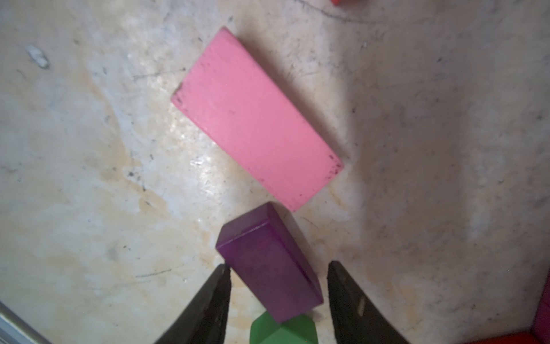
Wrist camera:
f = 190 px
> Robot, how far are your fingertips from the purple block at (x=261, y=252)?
0.017 meters
